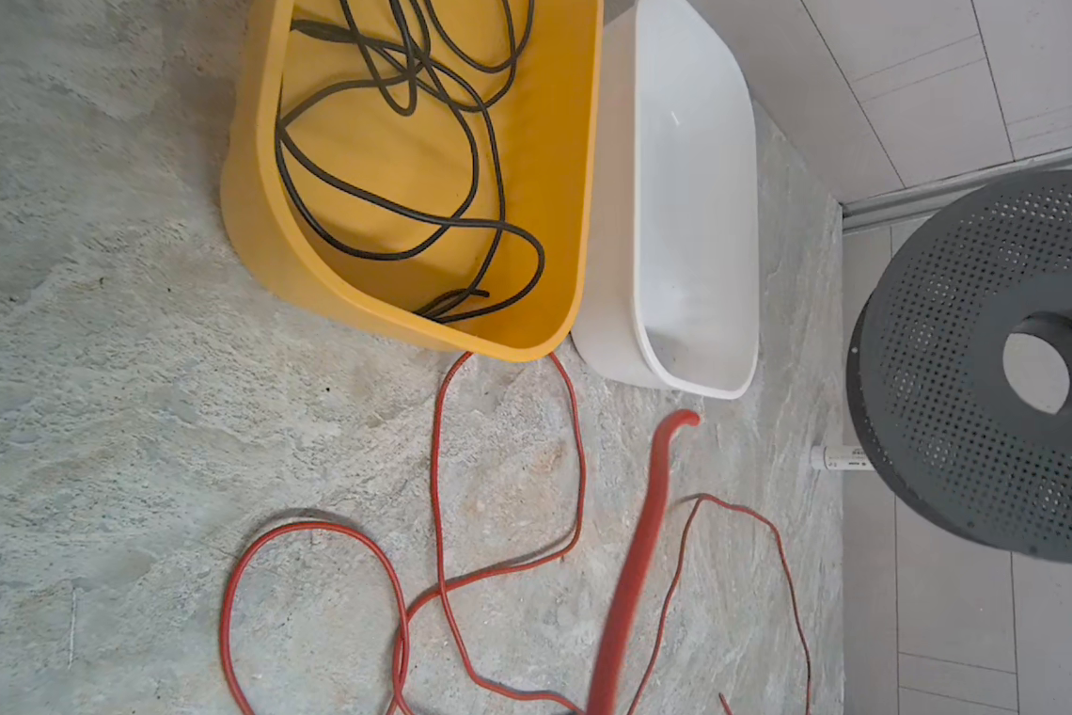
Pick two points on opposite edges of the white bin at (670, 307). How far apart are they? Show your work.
Real size ≈ 25.6 cm
Edge pixels: (660, 387), (699, 15)
Size in pixels = √((699 - 660)² + (387 - 15)²) = 374 px
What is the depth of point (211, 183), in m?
0.248
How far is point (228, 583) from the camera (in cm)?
24.5
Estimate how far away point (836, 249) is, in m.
0.844
